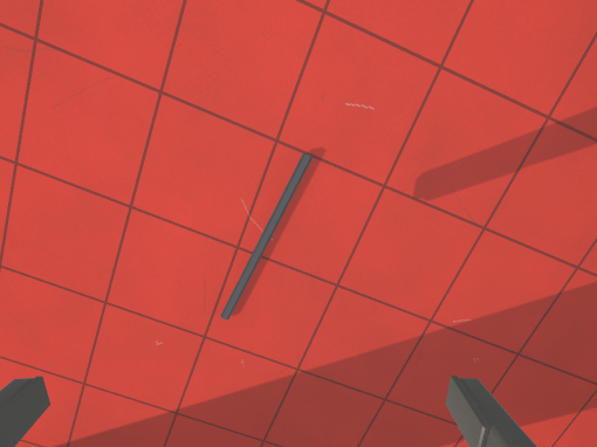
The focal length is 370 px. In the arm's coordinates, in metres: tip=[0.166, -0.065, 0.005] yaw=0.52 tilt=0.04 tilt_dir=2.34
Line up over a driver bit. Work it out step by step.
Driver bit: at (267, 234)
Where the gripper would land: (266, 293)
Offset right in the image: about 0.001 m
Offset up in the image: about 0.025 m
Image right, in the arm's axes = (cos(yaw), sin(yaw)) = (cos(0.52), sin(0.52)) = (0.868, 0.497)
Image up, in the arm's axes = (-sin(yaw), cos(yaw)) = (-0.497, 0.868)
Move = offset right * image right + offset up * image up = 0.001 * (0.868, 0.497) + 0.025 * (-0.497, 0.868) = (-0.012, 0.022) m
Target = tip + move = (0.166, -0.065) + (-0.012, 0.022) = (0.154, -0.043) m
Length of the move = sqrt((-0.012)^2 + 0.022^2) = 0.025 m
Lined up already (within 0.02 m)? 0.025 >= 0.02, so no
